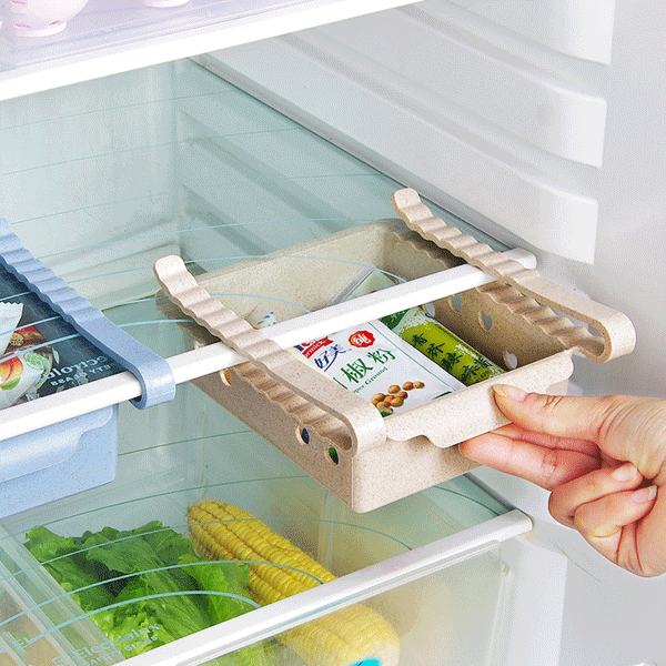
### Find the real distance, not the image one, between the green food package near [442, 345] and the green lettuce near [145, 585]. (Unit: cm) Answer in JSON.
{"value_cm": 21.5}

